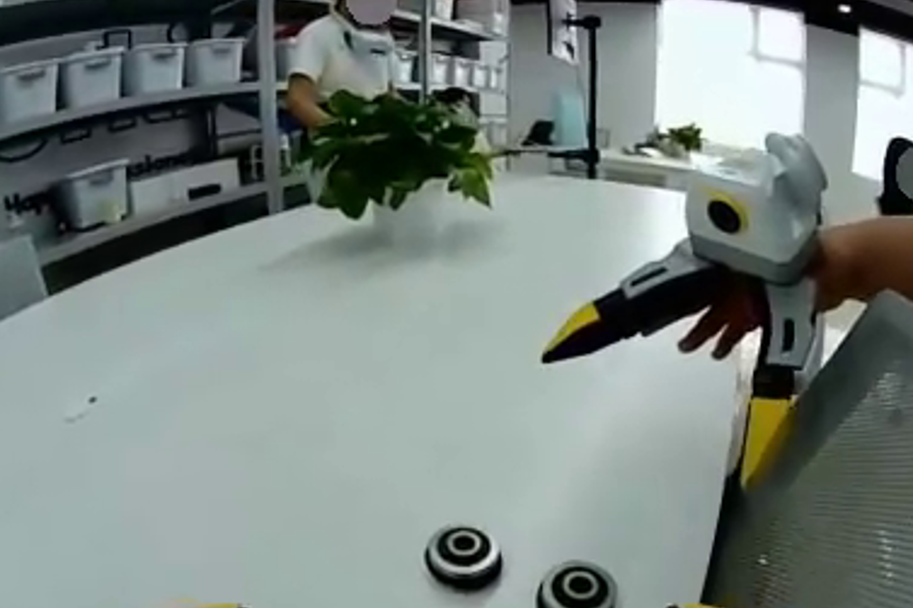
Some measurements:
Ranking the small metal wheel at (458,553) and the potted plant at (395,153) by depth, the farther comes out as the potted plant.
For the small metal wheel at (458,553), the width is 2 inches.
The straight-line distance between the small metal wheel at (458,553) and the potted plant at (395,153) is 29 inches.
